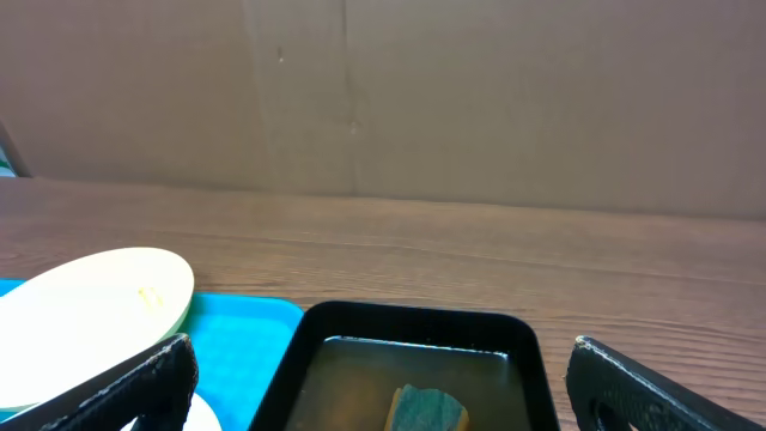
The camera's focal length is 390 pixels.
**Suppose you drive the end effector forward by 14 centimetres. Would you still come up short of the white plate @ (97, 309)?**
Yes.

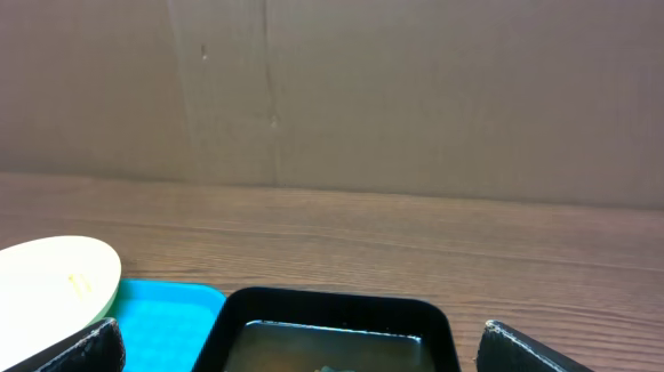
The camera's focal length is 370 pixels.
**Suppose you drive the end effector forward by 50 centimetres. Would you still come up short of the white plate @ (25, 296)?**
No.

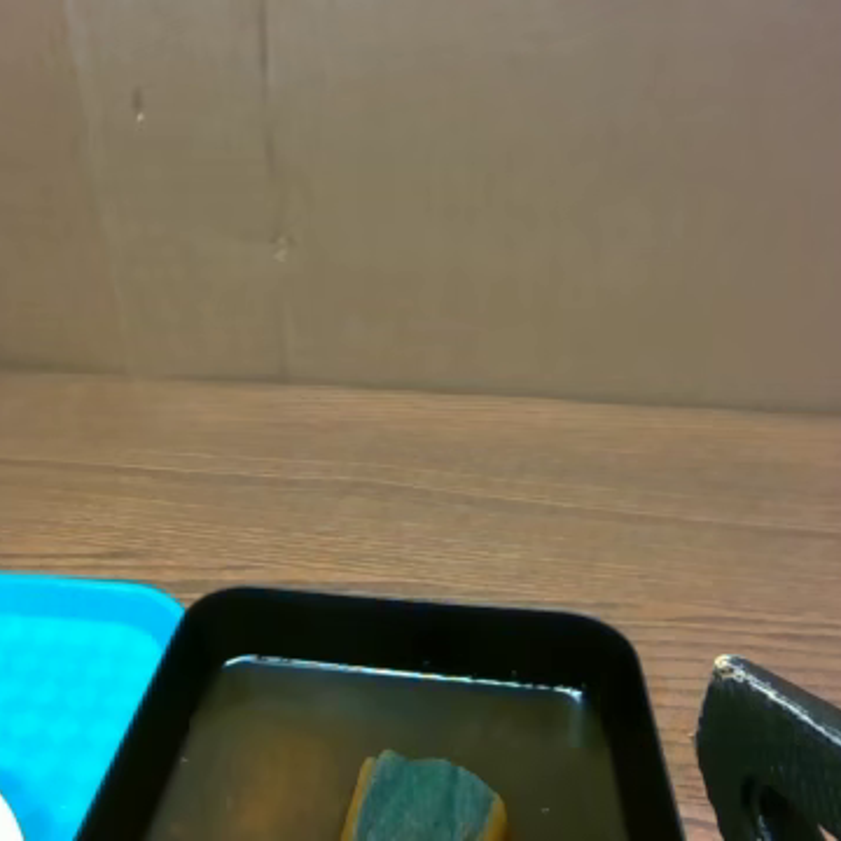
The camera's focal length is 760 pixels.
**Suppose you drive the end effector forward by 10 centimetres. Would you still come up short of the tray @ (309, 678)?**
Yes.

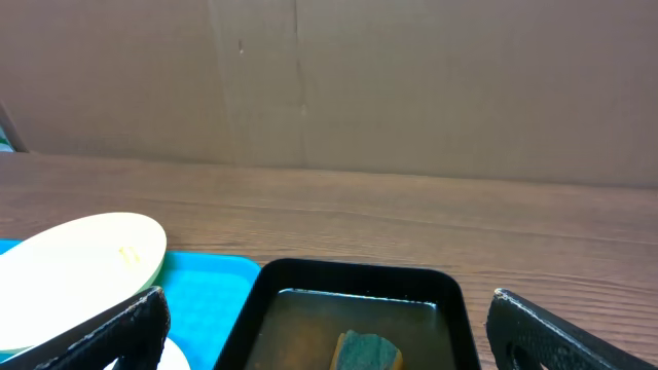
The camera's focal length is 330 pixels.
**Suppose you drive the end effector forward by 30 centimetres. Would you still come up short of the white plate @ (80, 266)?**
No.

